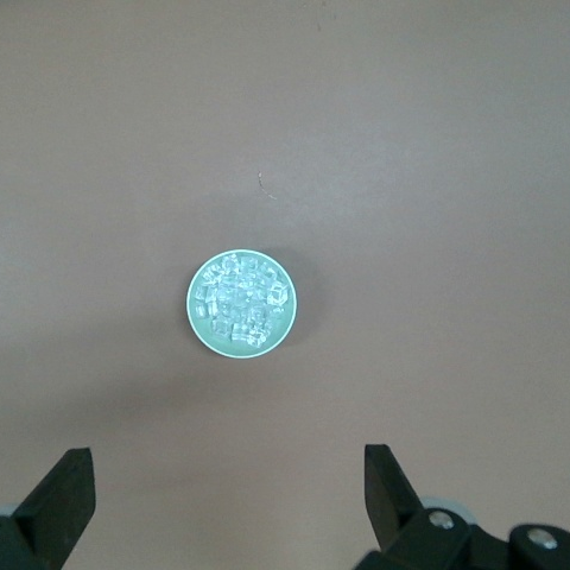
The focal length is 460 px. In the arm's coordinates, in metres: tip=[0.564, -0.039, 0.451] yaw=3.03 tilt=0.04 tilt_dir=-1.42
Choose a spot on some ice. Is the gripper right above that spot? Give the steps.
Ice: at (245, 299)
Spot straight below the gripper: (252, 307)
Offset right in the picture ≈ -0.008 m
Offset up in the picture ≈ 0.010 m
Picture right, in the arm's axes = (cos(yaw), sin(yaw)) = (cos(3.03), sin(3.03)) = (-0.994, 0.111)
Picture up, in the arm's axes = (-sin(yaw), cos(yaw)) = (-0.111, -0.994)
Move = offset right * picture right + offset up * picture up = -0.008 * (-0.994, 0.111) + 0.010 * (-0.111, -0.994) = (0.007, -0.011) m
Goal = tip + move = (0.564, -0.039) + (0.007, -0.011) = (0.571, -0.050) m
Length of the move = sqrt(0.007^2 + (-0.011)^2) = 0.013 m
Lined up (within 0.02 m)? 0.013 < 0.02, so yes
